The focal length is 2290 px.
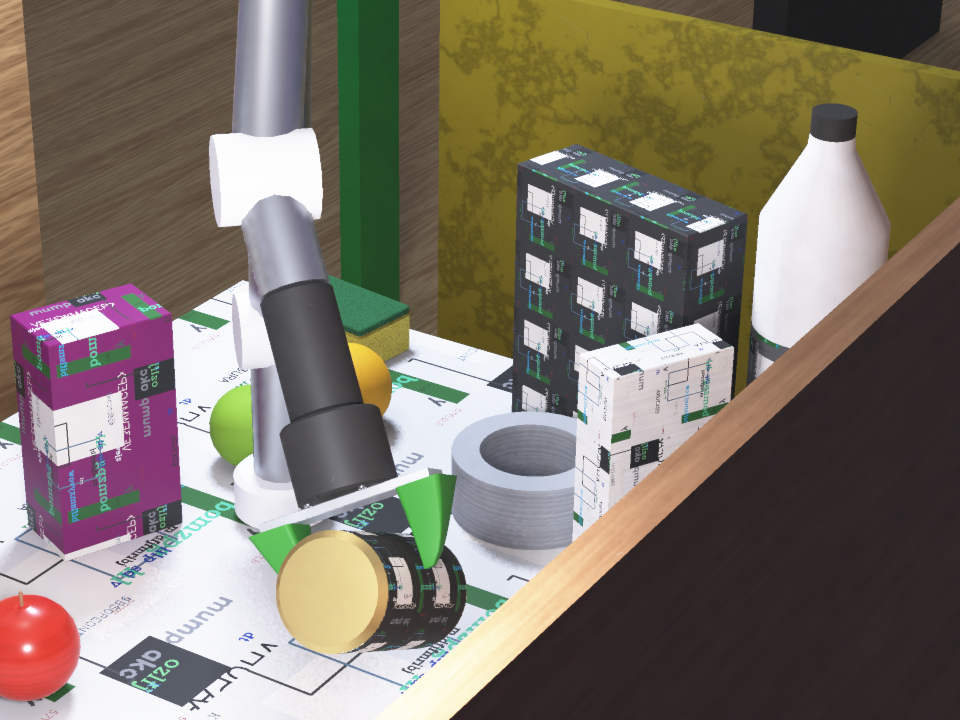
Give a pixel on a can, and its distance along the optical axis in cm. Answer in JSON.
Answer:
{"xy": [367, 593], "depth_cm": 120.9}

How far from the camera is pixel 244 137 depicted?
130.7 cm

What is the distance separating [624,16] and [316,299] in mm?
866

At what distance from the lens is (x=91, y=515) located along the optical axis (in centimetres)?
157.8

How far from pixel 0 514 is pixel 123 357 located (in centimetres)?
17.8

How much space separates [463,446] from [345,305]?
0.867ft

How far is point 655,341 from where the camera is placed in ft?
4.88

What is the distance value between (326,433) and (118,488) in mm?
364

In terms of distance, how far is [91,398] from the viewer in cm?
154.0

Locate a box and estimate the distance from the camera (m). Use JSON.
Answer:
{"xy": [98, 419], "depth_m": 1.550}

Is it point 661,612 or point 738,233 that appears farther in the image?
point 738,233

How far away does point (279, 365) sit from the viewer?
128.9cm

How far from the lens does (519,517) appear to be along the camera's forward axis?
1592 mm

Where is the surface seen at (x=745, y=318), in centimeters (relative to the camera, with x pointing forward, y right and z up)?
(213.4, 24.8, 3.9)

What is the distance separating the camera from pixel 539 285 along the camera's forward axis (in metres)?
1.69

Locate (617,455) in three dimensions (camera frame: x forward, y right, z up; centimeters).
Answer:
(146.9, 8.8, -6.1)

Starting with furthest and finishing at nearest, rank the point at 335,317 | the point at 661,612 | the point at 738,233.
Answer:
the point at 738,233
the point at 335,317
the point at 661,612

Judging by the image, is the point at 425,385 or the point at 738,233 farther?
the point at 425,385

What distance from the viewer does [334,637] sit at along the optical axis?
1213 millimetres
